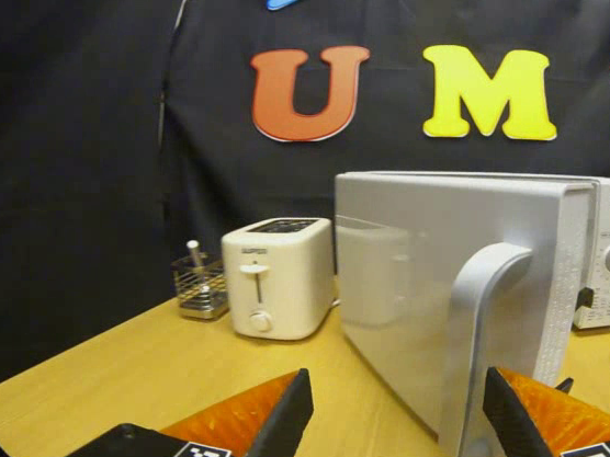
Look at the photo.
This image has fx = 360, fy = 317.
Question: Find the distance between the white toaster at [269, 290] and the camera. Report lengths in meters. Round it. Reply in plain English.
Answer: The estimated depth of the white toaster at [269, 290] from the camera is 0.44 meters.

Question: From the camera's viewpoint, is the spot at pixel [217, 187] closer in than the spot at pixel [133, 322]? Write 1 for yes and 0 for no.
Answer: 0

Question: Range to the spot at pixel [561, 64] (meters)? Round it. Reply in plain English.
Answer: The spot at pixel [561, 64] is at a depth of 0.66 meters.

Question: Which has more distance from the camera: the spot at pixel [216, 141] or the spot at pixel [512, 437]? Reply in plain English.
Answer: Of the pair the spot at pixel [512, 437] and the spot at pixel [216, 141], the one farther out is the spot at pixel [216, 141].

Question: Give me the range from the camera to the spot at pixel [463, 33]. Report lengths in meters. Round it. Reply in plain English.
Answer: The spot at pixel [463, 33] has a depth from the camera of 0.73 meters.

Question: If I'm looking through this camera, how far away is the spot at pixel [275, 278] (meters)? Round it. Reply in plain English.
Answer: The estimated depth of the spot at pixel [275, 278] from the camera is 0.44 meters.

